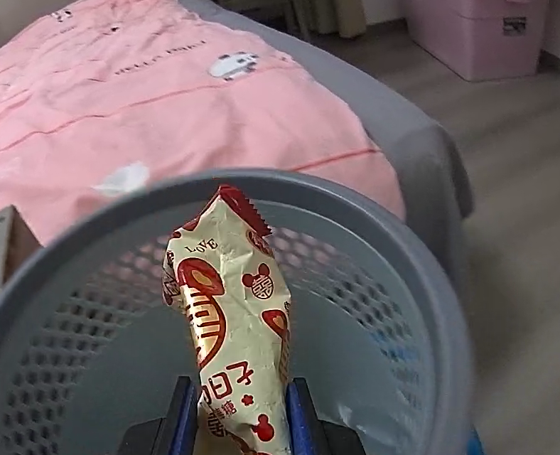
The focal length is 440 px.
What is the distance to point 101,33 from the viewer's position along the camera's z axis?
115.7 centimetres

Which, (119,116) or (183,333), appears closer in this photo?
(183,333)

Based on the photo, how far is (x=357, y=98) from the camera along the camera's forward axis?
641 millimetres

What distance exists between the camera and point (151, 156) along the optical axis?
1.669 feet

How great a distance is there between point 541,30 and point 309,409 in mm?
1984

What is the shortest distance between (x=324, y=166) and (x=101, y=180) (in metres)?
0.263

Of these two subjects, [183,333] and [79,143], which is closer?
[183,333]

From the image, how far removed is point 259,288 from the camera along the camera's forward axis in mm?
133

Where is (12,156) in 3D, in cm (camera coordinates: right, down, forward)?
(-37.7, -11.2, 53.5)

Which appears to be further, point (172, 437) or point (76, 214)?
point (76, 214)

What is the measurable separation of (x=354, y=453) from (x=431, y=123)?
0.593m

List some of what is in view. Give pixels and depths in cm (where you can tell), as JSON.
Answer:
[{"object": "matt perforated plastic basket", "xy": [390, 260], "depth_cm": 21.1}, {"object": "grey mesh basket", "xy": [99, 260]}, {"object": "cream-and-red snack wrapper", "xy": [234, 374], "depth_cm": 11.0}]

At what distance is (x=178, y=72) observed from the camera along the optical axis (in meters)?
0.721

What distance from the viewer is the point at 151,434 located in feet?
0.280

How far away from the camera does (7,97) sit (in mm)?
946

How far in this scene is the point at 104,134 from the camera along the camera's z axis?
0.549 meters

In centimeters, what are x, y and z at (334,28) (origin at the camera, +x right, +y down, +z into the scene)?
(28.5, -100.2, 202.7)

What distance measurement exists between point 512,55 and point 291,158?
5.183 ft
